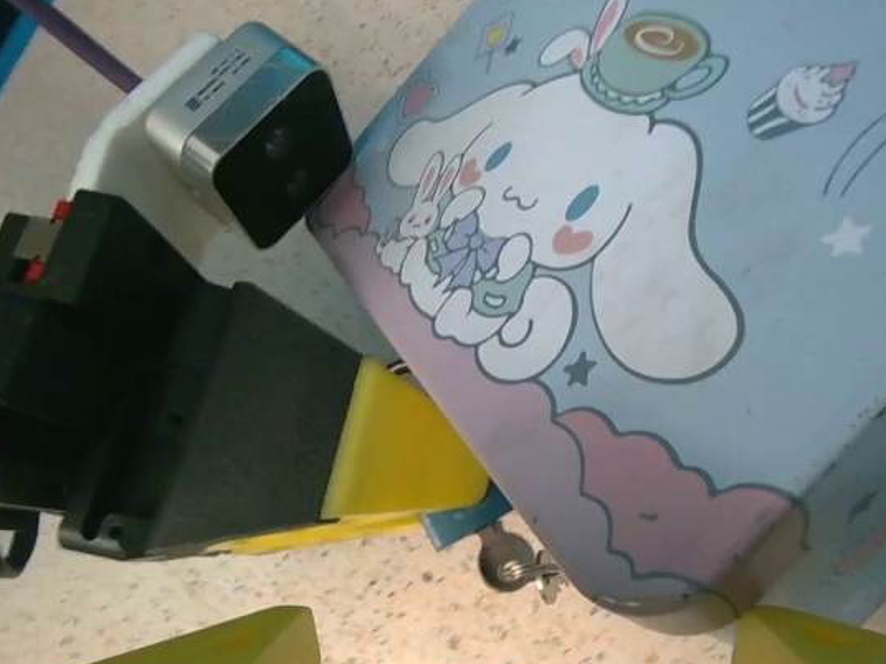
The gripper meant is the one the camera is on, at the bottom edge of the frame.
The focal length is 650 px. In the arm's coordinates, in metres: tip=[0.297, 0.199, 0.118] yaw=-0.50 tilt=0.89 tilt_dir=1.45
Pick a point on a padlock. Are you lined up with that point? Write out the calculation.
Padlock: at (463, 521)
Where the gripper would land if it went straight down: (681, 635)
Gap right in the picture ~ -0.036 m
Gap up in the picture ~ 0.026 m
Picture right, in the arm's axes = (cos(yaw), sin(yaw)) = (cos(-0.50), sin(-0.50)) = (0.878, -0.479)
Picture up, in the arm's axes = (-sin(yaw), cos(yaw)) = (0.479, 0.878)
Move = gap right * picture right + gap up * picture up = -0.036 * (0.878, -0.479) + 0.026 * (0.479, 0.878) = (-0.019, 0.040) m
Goal = tip + move = (0.297, 0.199) + (-0.019, 0.040) = (0.278, 0.239) m
Distance to move = sqrt((-0.019)**2 + 0.040**2) = 0.044 m
Lined up (within 0.02 m)? 0.044 >= 0.02, so no
